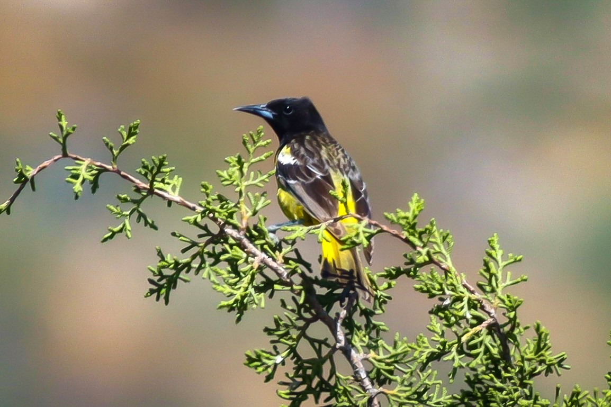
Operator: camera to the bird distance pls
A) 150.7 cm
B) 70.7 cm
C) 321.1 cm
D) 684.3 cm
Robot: B
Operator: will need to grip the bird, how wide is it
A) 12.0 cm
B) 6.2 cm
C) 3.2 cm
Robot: B
